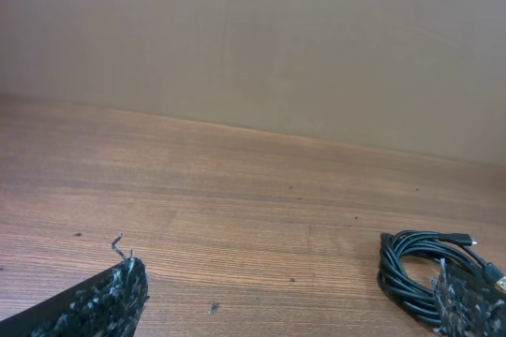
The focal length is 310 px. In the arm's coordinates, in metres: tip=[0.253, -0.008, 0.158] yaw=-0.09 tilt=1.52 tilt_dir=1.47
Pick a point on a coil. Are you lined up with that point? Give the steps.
Coil: at (422, 271)
Where the gripper would land if it went straight down: below the image
Error right in the image ~ 0.182 m
Error up in the image ~ 0.185 m
Image right, in the arm's axes = (cos(yaw), sin(yaw)) = (cos(-0.09), sin(-0.09)) = (0.996, -0.090)
Image up, in the arm's axes = (-sin(yaw), cos(yaw)) = (0.090, 0.996)
Move = error right * image right + error up * image up = 0.182 * (0.996, -0.090) + 0.185 * (0.090, 0.996) = (0.198, 0.168) m
Target = tip + move = (0.253, -0.008) + (0.198, 0.168) = (0.451, 0.160) m
Distance to move = sqrt(0.198**2 + 0.168**2) = 0.260 m
Lined up (within 0.02 m)? 0.260 >= 0.02, so no
